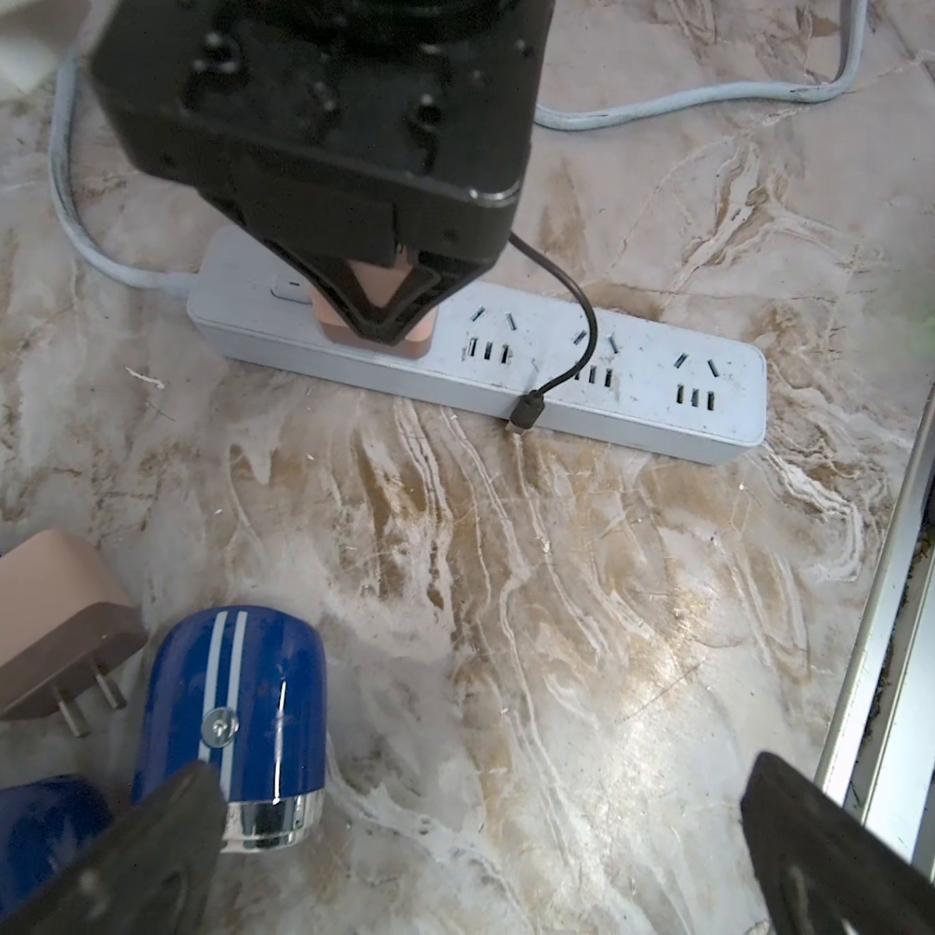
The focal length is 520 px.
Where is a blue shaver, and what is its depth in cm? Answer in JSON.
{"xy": [234, 709], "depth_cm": 16.0}
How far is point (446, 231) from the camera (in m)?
0.091
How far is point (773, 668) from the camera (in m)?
0.211
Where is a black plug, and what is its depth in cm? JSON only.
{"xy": [530, 403], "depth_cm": 20.3}
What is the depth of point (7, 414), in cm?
20.8
